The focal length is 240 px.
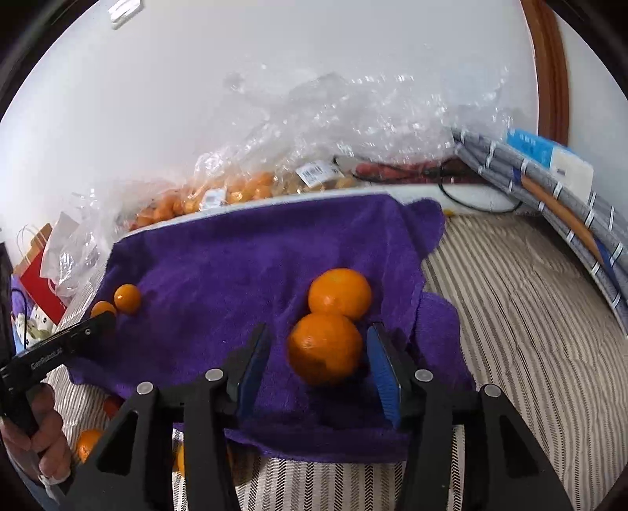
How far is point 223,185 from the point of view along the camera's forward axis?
332 mm

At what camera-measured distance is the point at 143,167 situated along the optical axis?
0.38 m

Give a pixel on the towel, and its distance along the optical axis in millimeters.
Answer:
[236, 267], 226 millimeters

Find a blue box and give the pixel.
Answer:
(546, 161)

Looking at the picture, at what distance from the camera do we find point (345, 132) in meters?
0.29

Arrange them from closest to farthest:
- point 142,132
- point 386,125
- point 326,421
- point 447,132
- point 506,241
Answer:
point 326,421, point 506,241, point 447,132, point 386,125, point 142,132

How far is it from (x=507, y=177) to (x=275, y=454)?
0.30m

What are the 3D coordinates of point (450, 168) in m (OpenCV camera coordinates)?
(0.159, -0.119, 0.245)

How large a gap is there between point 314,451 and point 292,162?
323 mm

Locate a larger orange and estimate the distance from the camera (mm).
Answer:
(325,348), 114 mm

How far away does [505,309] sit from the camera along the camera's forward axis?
5.63 inches

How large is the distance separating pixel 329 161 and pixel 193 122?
0.871 ft

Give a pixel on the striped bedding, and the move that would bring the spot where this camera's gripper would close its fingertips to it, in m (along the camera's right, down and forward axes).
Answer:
(510, 315), offset (0.145, 0.000, 0.009)

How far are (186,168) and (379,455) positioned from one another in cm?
49.1

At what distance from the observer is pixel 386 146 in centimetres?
26.3

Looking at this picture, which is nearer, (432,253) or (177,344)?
(177,344)

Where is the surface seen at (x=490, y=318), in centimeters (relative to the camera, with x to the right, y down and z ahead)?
(12.6, 3.8, 14.1)

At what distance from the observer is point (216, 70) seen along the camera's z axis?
0.28 meters

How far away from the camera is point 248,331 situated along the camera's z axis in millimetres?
169

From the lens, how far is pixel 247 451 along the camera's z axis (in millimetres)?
107

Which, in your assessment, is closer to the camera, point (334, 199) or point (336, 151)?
point (334, 199)
